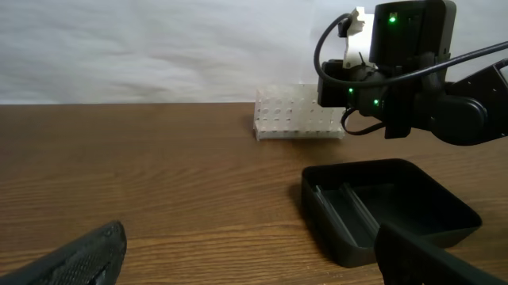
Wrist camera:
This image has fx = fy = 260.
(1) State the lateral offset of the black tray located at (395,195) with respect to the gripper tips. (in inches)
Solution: About 8.1 inches right, I think.
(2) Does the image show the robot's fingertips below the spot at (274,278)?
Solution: No.
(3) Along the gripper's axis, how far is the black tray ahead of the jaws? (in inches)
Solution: About 9.9 inches, forward only.
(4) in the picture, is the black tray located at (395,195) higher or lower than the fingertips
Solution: The black tray located at (395,195) is higher in the picture.
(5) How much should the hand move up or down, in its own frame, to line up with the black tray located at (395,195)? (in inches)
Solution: The gripper should go 6.6 inches down.
